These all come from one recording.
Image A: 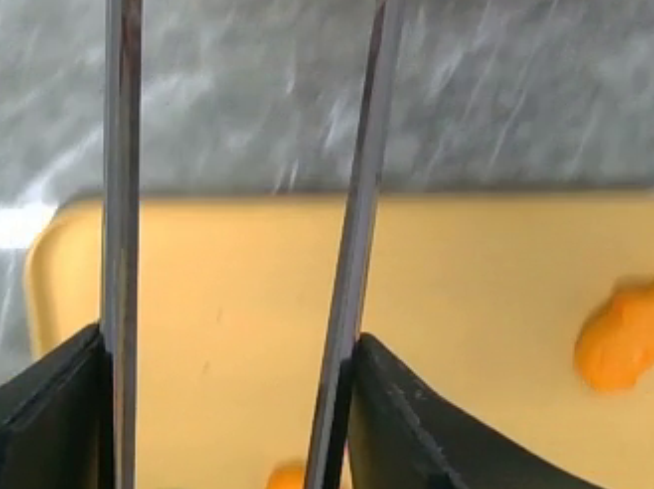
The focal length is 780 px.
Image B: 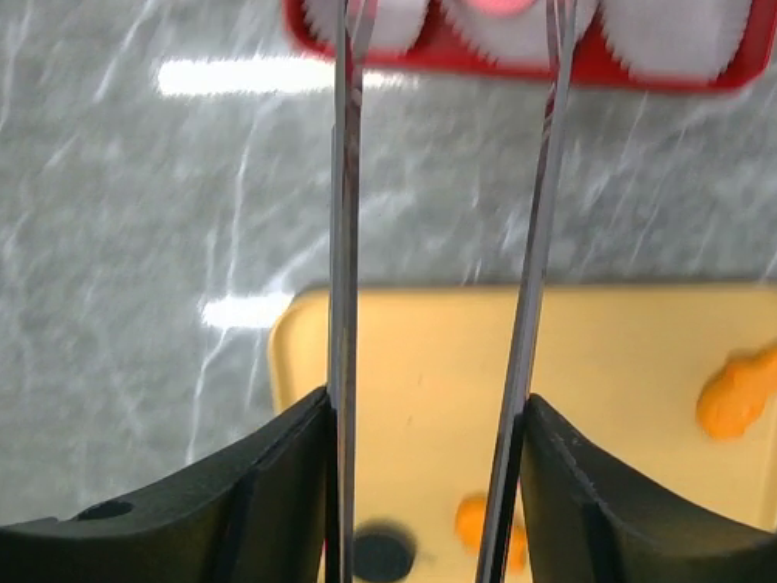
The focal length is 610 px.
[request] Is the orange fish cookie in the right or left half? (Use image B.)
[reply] right
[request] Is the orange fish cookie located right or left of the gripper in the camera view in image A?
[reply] right
